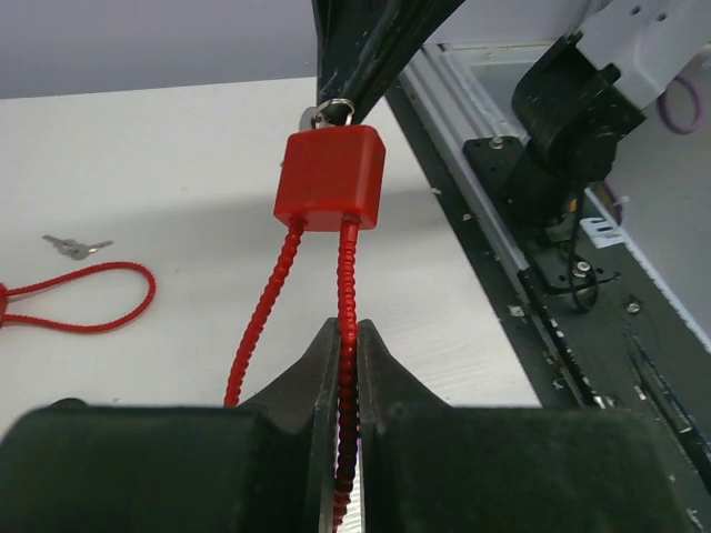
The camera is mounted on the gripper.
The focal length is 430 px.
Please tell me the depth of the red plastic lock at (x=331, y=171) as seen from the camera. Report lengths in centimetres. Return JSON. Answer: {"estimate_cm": 13.3}
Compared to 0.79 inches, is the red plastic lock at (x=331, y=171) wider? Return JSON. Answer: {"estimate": true}
